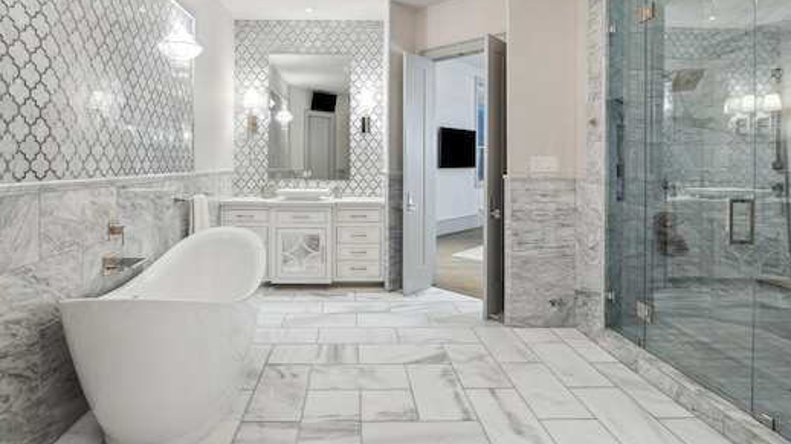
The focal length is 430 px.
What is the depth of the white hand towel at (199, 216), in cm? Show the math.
Endpoints: (199, 193), (199, 231)
True span ≈ 29.4 cm
Span in pixels = 231 − 193 = 38 px
Depth = focal length × true span / span in pixels = 430 × 29.4 / 38 = 332.7 cm
